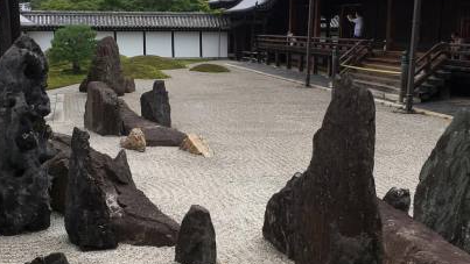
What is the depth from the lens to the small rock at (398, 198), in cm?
595.7
